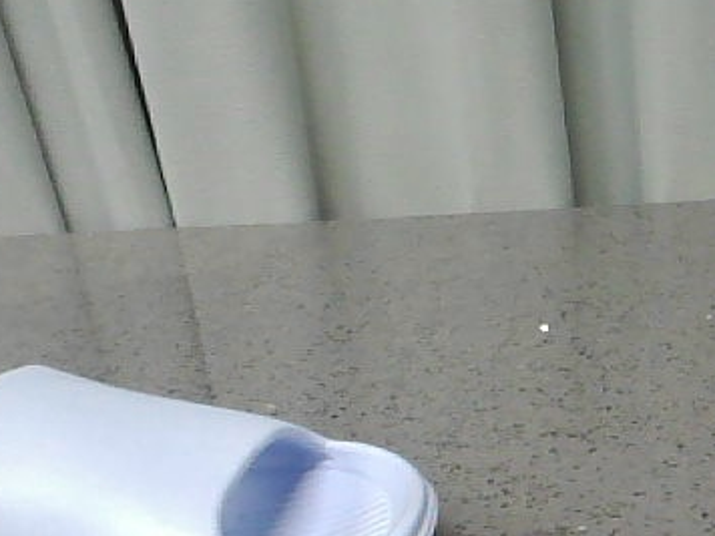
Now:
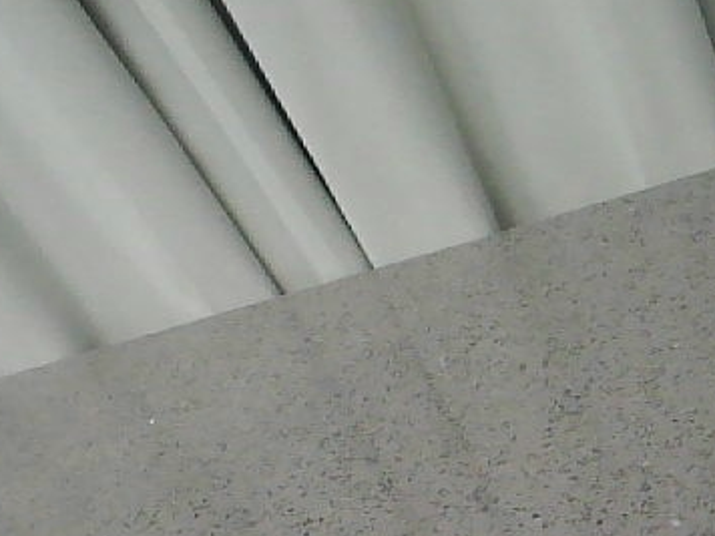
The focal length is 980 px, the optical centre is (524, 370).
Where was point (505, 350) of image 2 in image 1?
[288, 293]
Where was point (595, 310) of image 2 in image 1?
[392, 279]
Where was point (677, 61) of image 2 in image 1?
[528, 95]
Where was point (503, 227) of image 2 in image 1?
[323, 219]
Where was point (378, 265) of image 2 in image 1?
[182, 226]
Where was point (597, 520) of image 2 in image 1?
[332, 415]
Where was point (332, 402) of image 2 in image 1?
[83, 308]
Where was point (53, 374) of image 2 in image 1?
out of view
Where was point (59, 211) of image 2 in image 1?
out of view
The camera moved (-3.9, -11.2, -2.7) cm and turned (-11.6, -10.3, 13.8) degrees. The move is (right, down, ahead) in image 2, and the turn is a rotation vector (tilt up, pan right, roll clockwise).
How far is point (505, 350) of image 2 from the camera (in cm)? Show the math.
In image 1: (288, 293)
Lens distortion: small
With the camera's turn undone = (288, 293) rotated by (11.6, 10.3, -13.8) degrees = (428, 133)
Disparity in y = 133 - 350 = -217 px
Pixels from centre = 133 - 370 = -237 px
Depth = (focal length * move down - pixels from centre * move ahead) / disparity = (980 * (-11.2) - (-237) * (-2.7)) / (-217) = (-10976 - 639.9) / (-217) = -11615.9 / (-217) = 53.5 cm
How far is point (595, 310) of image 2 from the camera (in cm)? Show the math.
In image 1: (392, 279)
Lens distortion: small
With the camera's turn undone = (392, 279) rotated by (11.6, 10.3, -13.8) degrees = (524, 90)
Disparity in y = 90 - 310 = -220 px
Pixels from centre = 90 - 370 = -280 px
Depth = (focal length * move down - pixels from centre * move ahead) / disparity = (980 * (-11.2) - (-280) * (-2.7)) / (-220) = (-10976 - 756) / (-220) = -11732 / (-220) = 53.3 cm
